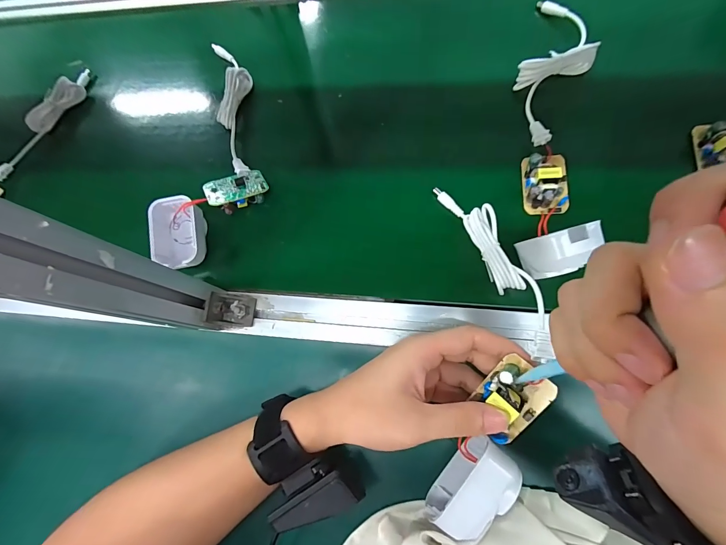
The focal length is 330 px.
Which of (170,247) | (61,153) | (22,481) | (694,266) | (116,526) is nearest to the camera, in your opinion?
(694,266)

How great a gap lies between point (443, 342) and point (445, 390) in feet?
0.19

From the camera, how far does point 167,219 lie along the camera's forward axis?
34.7 centimetres

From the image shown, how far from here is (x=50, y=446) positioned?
40.6 cm

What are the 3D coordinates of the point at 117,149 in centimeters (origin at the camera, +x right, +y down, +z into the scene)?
(-40.5, -20.3, 54.5)

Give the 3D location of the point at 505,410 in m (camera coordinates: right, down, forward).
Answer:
(0.092, 0.089, 0.213)

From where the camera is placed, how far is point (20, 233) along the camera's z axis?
0.520 ft

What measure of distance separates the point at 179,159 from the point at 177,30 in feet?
0.84

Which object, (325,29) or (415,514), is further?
(325,29)

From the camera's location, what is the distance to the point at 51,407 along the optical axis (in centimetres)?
40.1

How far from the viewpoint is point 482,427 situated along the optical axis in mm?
212

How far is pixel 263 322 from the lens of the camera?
1.058 ft

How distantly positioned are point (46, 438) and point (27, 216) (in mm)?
397

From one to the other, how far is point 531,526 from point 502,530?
1.9cm

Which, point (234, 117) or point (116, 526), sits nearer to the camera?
point (116, 526)

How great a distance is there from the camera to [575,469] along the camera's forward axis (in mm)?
180

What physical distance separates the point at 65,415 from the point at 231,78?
46.6 centimetres

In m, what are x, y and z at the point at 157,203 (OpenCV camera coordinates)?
(-0.210, -0.070, 0.337)

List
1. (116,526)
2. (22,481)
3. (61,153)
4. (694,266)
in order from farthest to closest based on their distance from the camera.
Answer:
1. (61,153)
2. (22,481)
3. (116,526)
4. (694,266)

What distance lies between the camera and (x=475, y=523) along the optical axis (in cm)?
22.2

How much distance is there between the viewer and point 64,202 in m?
0.49

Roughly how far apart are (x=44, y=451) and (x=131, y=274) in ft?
1.20

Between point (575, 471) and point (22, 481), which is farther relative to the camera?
point (22, 481)
